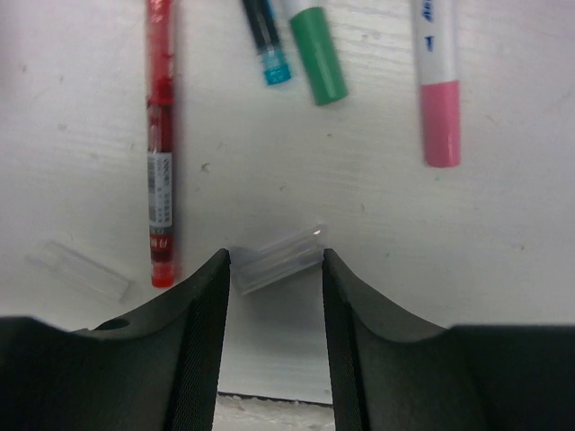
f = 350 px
Prompt: A crop window is centered on the white pink-capped pen at pixel <436, 45>. To re-center it on the thin red pen at pixel <160, 24>, which way should it slide, right or left?
Response: left

Prompt: To move the view from the white pink-capped pen at pixel <436, 45> over to the thin red pen at pixel <160, 24>, should the camera pan right or left?
Response: left

